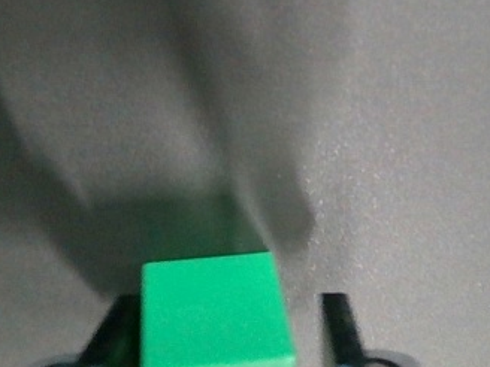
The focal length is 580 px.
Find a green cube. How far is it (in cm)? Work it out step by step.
Location: (214, 340)
Edge pixels: (141, 362), (291, 344)
Size in the image = √((291 − 141)² + (362 − 344)²) = 151 px
Real size ≈ 3.4 cm
Distance from the camera = focal length × real size / size in the image = 580 × 3.4 / 151 = 13.1 cm
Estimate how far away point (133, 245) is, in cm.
14.7
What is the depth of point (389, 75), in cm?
13.4
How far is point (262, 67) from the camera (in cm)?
12.7
